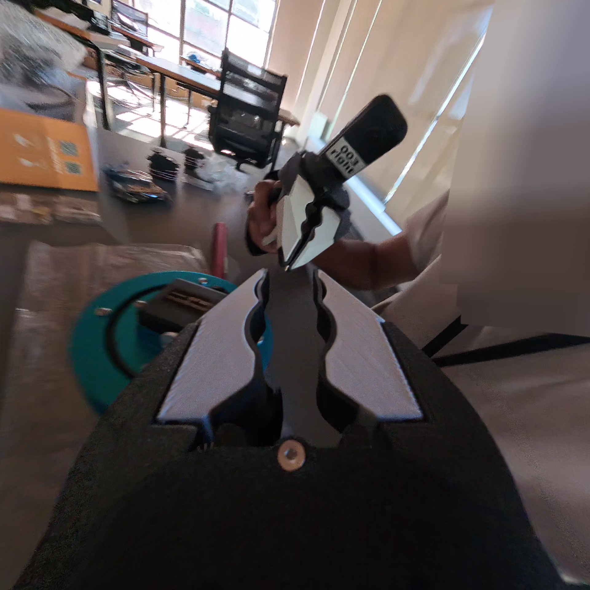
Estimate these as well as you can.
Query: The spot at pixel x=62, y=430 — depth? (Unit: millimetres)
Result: 167 mm
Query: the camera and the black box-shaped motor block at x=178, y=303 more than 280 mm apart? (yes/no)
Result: no
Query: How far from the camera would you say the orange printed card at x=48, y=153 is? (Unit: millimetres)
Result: 316 mm
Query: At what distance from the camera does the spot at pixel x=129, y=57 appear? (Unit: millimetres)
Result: 3115 mm
